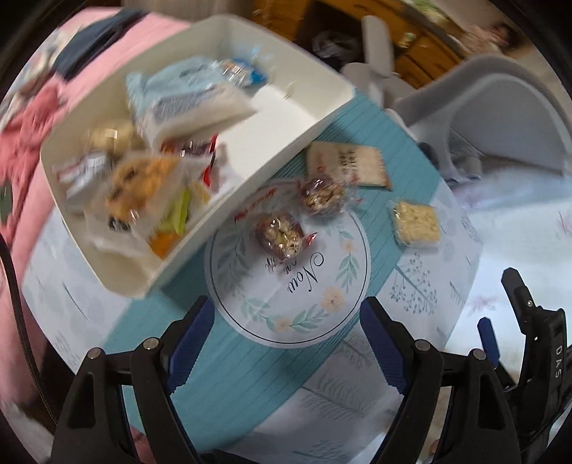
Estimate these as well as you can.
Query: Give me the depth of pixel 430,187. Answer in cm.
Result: 32.0 centimeters.
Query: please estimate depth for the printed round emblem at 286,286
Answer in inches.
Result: Its depth is about 9.8 inches.
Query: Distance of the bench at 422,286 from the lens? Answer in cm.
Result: Roughly 29.6 centimeters.
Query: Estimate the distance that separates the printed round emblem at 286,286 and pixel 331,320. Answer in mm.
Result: 74 millimeters or so.
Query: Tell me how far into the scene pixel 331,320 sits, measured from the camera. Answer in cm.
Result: The camera is 25.8 centimeters from pixel 331,320.
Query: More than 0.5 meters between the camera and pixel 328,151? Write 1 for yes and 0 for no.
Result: 0
